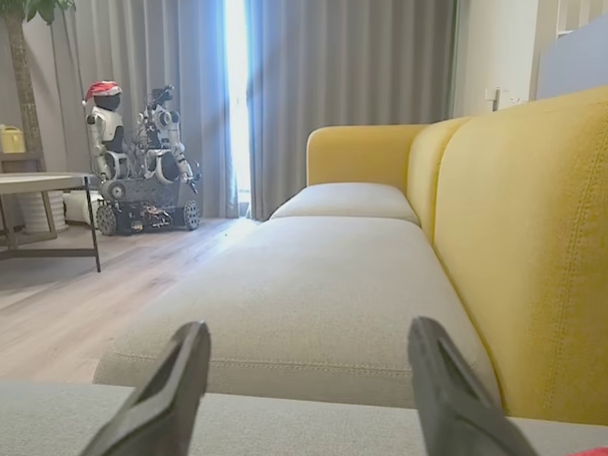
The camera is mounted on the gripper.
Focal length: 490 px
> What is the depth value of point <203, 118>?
Roughly 3899 millimetres.
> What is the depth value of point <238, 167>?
Roughly 3936 millimetres.
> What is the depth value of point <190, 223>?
Roughly 3517 millimetres.
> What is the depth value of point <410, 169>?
Roughly 2623 millimetres.
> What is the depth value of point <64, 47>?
Roughly 3941 millimetres.
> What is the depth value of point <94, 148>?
Roughly 3697 millimetres.
